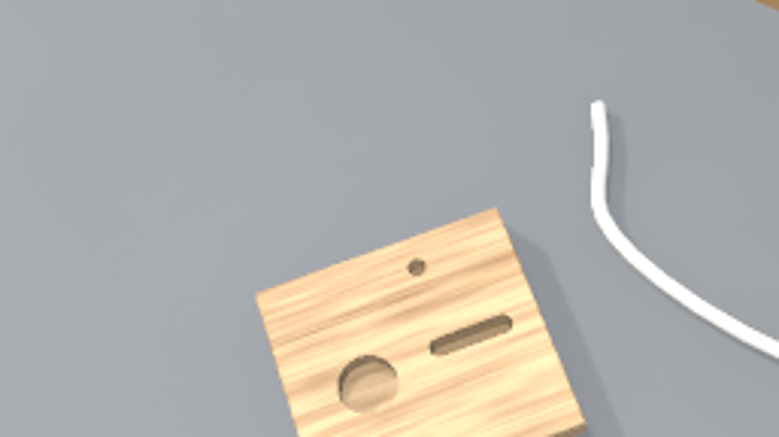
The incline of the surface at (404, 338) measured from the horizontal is 0°.
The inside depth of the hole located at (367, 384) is 0.6cm.
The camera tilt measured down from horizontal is 64°.
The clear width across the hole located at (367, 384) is 1.6cm.
